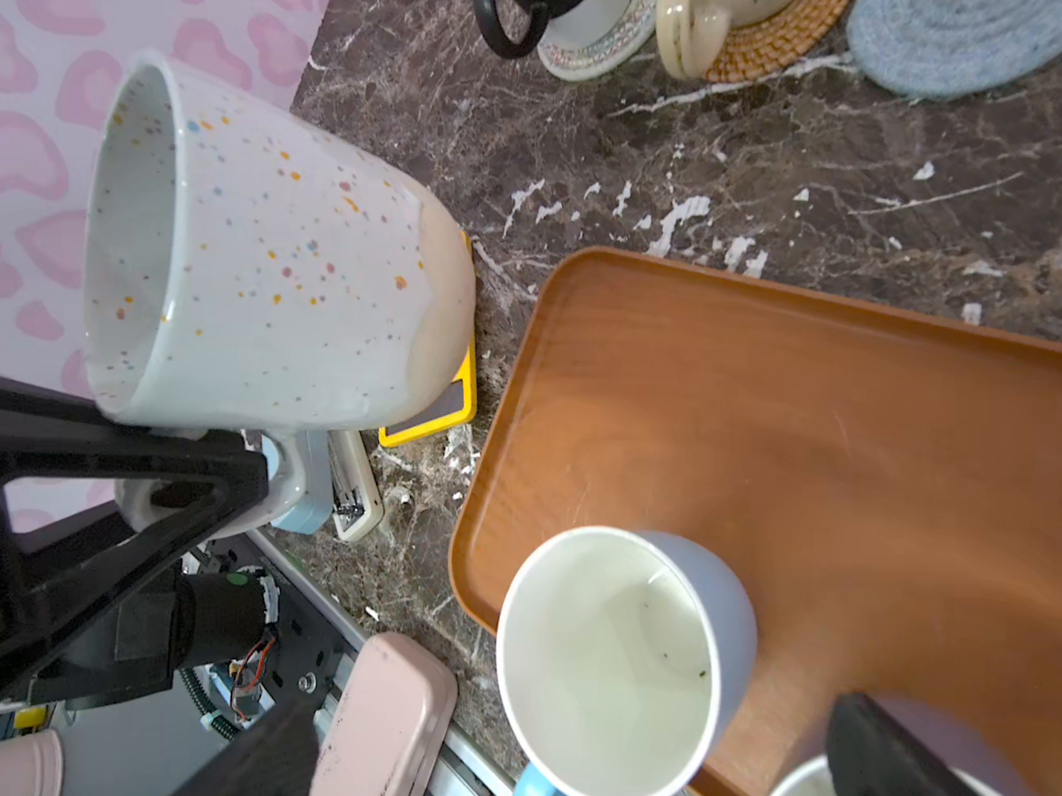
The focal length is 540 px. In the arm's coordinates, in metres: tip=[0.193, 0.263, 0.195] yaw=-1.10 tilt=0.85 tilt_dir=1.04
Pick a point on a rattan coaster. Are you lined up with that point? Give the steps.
Rattan coaster: pixel (760, 48)
Spot straight below the gripper: (713, 646)
Gap right in the image ≈ 0.019 m
Gap up in the image ≈ 0.280 m
Image right, in the arm's axes = (cos(yaw), sin(yaw)) = (cos(-1.10), sin(-1.10)) = (0.454, -0.891)
Image up, in the arm's axes = (-sin(yaw), cos(yaw)) = (0.891, 0.454)
Move = gap right * image right + gap up * image up = 0.019 * (0.454, -0.891) + 0.280 * (0.891, 0.454) = (0.258, 0.110) m
Goal = tip + move = (0.193, 0.263) + (0.258, 0.110) = (0.451, 0.373) m
Distance to move = sqrt(0.258^2 + 0.110^2) = 0.280 m
Lined up (within 0.02 m)? 0.280 >= 0.02, so no
